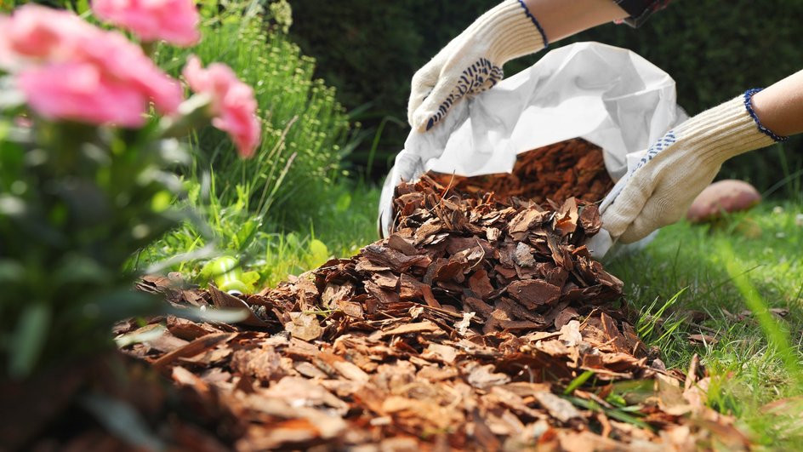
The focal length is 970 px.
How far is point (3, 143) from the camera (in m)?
0.644
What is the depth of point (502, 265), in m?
0.959
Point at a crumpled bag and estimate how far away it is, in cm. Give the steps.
Pixel: (547, 119)
Opposite edges: (394, 165), (672, 86)
Size in the image = √((672 - 394)² + (165 - 86)²) = 289 px
True size ≈ 33.4 cm
Depth = focal length × true size / size in the image = 970 × 33.4 / 289 = 112.1 cm
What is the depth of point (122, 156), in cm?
65.1
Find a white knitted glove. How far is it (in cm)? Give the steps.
Pixel: (682, 168)
Opposite edges: (607, 231), (757, 91)
Size in the image = √((757 - 607)² + (231 - 91)²) = 205 px
True size ≈ 21.2 cm
Depth = focal length × true size / size in the image = 970 × 21.2 / 205 = 100.3 cm
